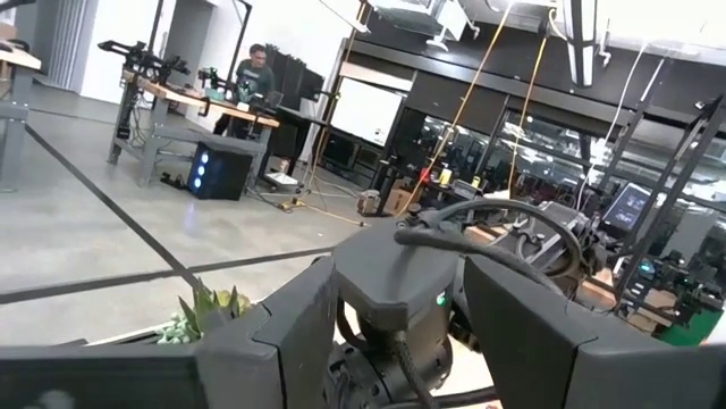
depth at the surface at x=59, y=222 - 2.14 m
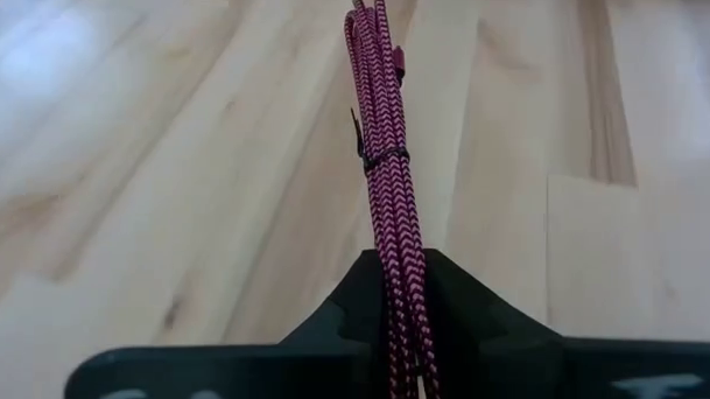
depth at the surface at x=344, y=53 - 0.23 m
